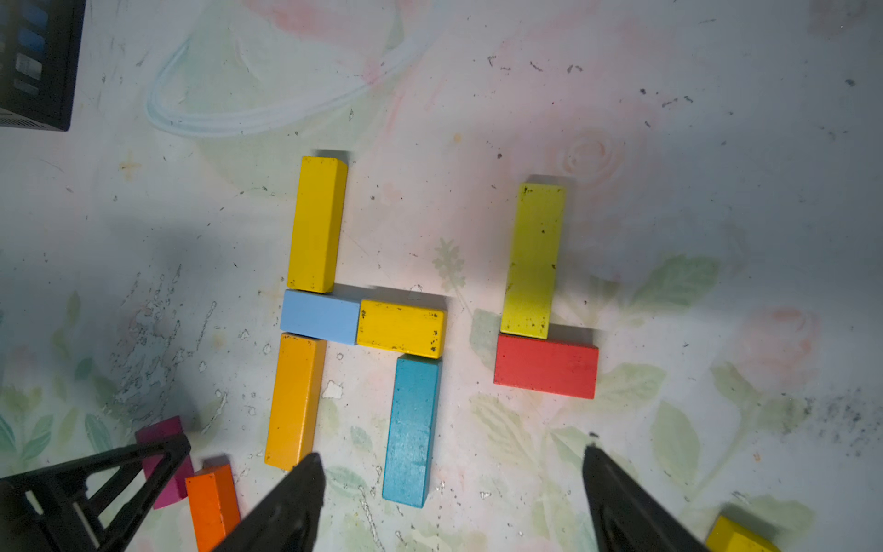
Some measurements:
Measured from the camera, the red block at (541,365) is 19.1 centimetres away.
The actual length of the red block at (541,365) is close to 5.9 centimetres.
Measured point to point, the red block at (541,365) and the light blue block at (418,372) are 7.9 centimetres apart.
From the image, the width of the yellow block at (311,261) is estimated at 3.3 centimetres.
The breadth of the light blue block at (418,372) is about 3.0 centimetres.
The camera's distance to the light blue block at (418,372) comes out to 20.7 centimetres.
